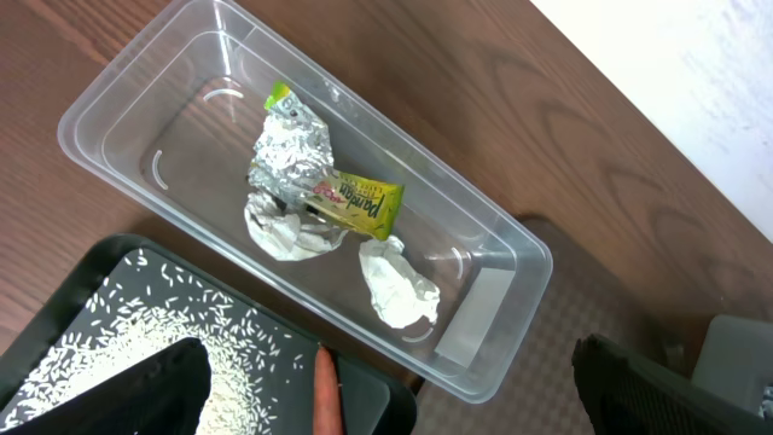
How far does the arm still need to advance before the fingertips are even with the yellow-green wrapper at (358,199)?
Only counting the approach direction, the yellow-green wrapper at (358,199) is forward of the fingertip plane by 0.225 meters.
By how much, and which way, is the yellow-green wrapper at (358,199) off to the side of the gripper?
The side offset from the fingertips to the yellow-green wrapper at (358,199) works out to 0.025 meters left.
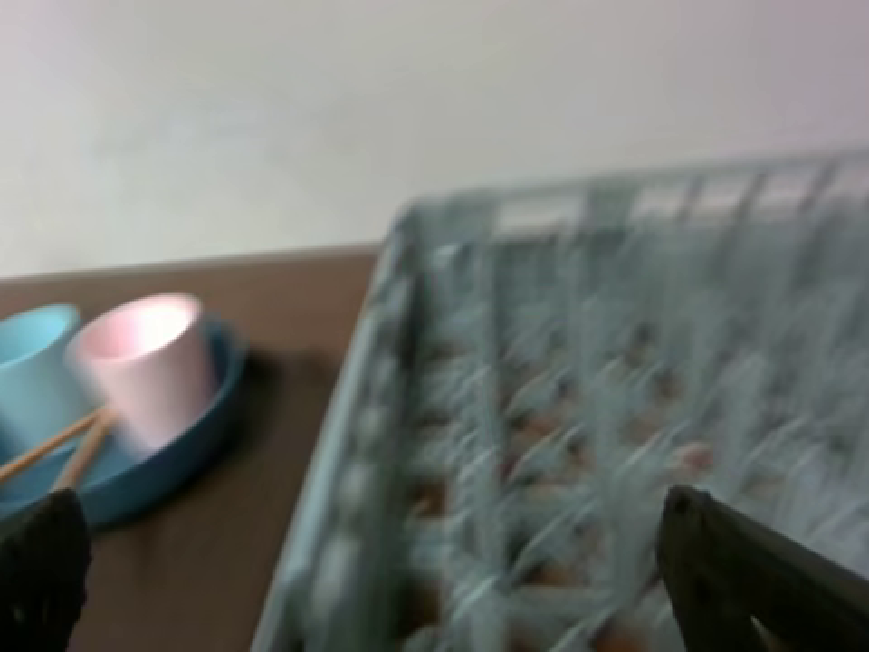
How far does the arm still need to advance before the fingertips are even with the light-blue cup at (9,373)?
Only counting the approach direction, the light-blue cup at (9,373) is forward of the fingertip plane by 0.233 meters.
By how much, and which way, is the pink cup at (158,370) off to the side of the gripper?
The side offset from the fingertips to the pink cup at (158,370) works out to 0.117 meters left.
